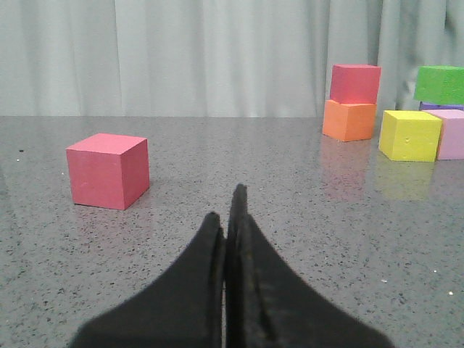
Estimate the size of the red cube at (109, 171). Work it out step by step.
Physical span ≈ 8.1 cm
Endpoints: (69, 171), (148, 171)
Span in the image = 148 - 69 = 79 px
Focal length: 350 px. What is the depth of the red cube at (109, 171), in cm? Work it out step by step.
Distance from the camera = focal length · physical span / span in the image = 350 · 8.1 / 79 = 35.9 cm
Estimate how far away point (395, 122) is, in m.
0.503
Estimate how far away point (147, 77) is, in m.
0.754
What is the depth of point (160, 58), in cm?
74.3
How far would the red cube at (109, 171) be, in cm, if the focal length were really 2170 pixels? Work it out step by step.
Distance from the camera = focal length · physical span / span in the image = 2170 · 8.1 / 79 = 222.5 cm
